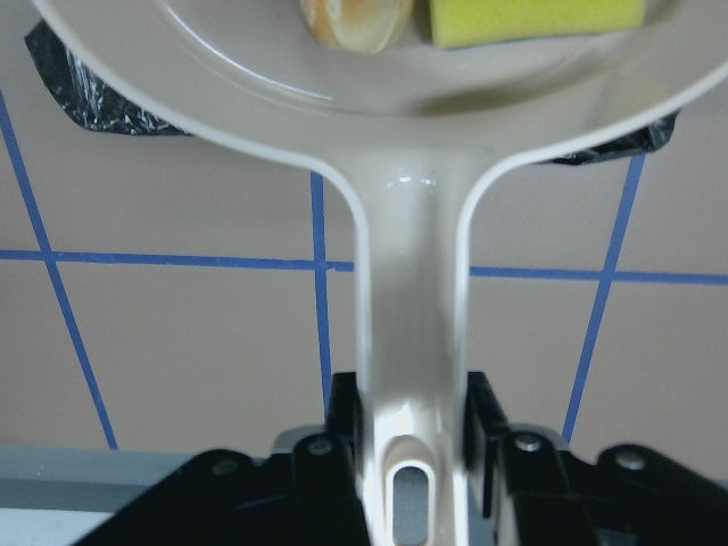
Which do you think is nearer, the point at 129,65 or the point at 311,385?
the point at 129,65

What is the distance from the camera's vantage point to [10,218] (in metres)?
0.474

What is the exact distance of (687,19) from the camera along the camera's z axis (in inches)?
6.44

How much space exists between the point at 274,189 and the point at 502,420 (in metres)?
0.363

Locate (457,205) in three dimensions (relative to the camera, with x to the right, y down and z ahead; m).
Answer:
(0.023, -0.018, 0.146)

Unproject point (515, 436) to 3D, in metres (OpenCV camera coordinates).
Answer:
(0.031, 0.036, 0.117)

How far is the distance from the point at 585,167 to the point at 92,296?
464 mm

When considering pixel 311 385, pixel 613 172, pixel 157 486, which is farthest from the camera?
pixel 311 385

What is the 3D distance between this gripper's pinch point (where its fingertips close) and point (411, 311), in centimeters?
2.9

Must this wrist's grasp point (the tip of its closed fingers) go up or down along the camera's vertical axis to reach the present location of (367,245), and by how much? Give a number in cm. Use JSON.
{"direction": "up", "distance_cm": 4.6}

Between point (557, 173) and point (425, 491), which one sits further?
point (557, 173)

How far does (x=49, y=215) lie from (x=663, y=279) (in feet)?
1.801

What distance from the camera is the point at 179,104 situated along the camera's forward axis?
0.147 m

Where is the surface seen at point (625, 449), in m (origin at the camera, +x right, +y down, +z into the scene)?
(0.051, 0.036, 0.108)

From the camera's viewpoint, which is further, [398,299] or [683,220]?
[683,220]

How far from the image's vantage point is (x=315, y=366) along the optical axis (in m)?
0.544

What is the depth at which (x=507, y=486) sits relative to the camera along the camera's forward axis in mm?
98

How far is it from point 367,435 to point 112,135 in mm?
394

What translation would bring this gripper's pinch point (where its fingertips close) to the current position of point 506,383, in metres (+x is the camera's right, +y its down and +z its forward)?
(0.124, 0.075, 0.381)

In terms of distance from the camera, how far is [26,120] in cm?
42.9

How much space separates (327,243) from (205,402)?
0.237 metres

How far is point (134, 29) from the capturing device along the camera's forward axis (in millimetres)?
160

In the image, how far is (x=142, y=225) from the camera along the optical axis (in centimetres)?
47.7

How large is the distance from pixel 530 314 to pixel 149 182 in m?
0.361

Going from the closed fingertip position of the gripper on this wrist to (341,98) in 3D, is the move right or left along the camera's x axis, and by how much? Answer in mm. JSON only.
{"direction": "left", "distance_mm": 22}

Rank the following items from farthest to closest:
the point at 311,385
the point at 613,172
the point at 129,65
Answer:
1. the point at 311,385
2. the point at 613,172
3. the point at 129,65

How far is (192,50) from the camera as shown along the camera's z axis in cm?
17.6
